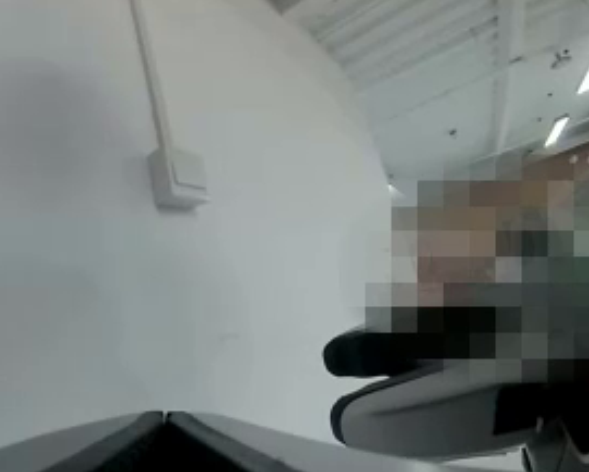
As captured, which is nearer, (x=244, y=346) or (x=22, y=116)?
(x=22, y=116)

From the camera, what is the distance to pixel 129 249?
14.97 inches

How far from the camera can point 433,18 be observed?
6.111 feet

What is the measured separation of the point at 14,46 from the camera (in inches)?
11.44

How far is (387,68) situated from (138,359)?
2.42 metres

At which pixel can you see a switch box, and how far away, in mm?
(179, 179), 450 mm

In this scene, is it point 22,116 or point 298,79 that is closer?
point 22,116

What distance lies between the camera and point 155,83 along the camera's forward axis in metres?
0.50

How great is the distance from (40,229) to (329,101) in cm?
131.7

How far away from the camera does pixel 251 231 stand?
0.62m

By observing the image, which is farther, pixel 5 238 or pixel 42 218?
pixel 42 218

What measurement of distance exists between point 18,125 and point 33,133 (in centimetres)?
2.2

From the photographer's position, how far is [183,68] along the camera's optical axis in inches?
23.29

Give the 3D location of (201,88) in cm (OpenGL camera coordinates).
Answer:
(-17.3, 30.4, -62.1)

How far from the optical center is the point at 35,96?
12.14 inches

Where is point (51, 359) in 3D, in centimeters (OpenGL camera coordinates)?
(-23.9, -13.1, -25.7)

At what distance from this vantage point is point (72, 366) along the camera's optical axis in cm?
27.6

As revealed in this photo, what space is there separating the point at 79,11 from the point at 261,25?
820 millimetres
